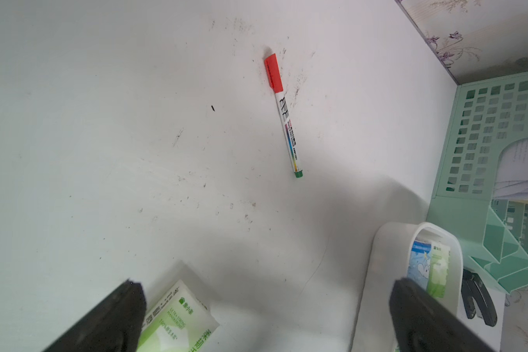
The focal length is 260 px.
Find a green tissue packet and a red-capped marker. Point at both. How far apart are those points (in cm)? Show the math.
Green tissue packet: pixel (171, 334), depth ≈ 22.5 cm
Red-capped marker: pixel (283, 115), depth ≈ 31.7 cm
Offset in the image plane ≈ 21.1 cm
Depth offset = 31.7 − 22.5 = 9.2 cm
Distance = √(offset in the image plane² + depth offset²) = √(21.1² + 9.2²) = 23.0 cm
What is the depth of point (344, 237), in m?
0.374
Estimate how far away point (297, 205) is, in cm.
33.2
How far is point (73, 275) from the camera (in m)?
0.211
